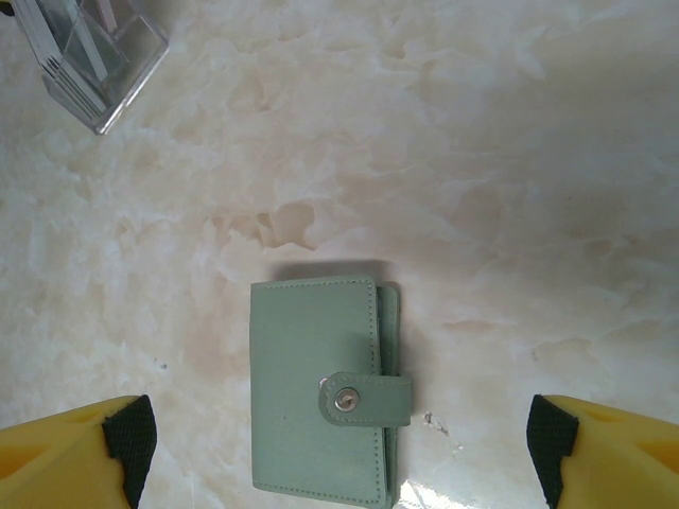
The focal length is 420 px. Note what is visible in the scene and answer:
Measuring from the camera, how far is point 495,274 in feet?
0.60

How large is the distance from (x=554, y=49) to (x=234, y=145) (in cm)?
18.2

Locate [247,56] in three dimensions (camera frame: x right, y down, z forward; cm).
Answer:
(-5.9, -13.0, 26.7)

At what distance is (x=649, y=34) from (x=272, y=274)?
8.03 inches

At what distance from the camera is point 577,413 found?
78mm

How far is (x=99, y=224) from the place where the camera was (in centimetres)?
32.3

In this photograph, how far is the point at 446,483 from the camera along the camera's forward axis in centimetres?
18.4

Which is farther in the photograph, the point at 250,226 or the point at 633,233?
the point at 250,226

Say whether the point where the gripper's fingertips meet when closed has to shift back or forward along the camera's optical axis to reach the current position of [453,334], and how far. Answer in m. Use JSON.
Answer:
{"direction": "forward", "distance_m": 0.096}

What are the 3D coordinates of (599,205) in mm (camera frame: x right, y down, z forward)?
(105, -22, 167)

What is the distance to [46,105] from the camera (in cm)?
38.1

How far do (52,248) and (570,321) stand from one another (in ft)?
1.26

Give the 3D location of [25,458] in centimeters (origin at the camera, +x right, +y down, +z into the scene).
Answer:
(-5.2, 3.3, 6.9)

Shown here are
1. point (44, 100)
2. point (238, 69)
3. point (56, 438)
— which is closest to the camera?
point (56, 438)

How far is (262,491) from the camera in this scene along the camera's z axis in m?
0.23

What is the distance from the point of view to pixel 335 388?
170 millimetres

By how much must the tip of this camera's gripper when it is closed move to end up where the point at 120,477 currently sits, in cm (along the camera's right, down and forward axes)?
(-4.3, 0.7, -1.3)

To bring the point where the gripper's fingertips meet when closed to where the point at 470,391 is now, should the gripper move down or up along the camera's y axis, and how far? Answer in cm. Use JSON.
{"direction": "down", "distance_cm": 2.3}

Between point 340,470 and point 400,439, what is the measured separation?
3.1cm

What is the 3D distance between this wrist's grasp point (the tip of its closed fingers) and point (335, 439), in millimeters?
111

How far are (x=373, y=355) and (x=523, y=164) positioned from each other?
0.11 meters

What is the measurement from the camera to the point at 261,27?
264 mm

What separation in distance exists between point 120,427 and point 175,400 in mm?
204

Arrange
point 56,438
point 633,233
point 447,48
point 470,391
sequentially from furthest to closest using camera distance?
point 447,48 > point 470,391 > point 633,233 > point 56,438

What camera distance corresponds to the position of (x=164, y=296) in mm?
280

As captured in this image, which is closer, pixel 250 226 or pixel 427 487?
pixel 427 487

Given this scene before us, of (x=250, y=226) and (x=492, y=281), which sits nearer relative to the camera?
(x=492, y=281)
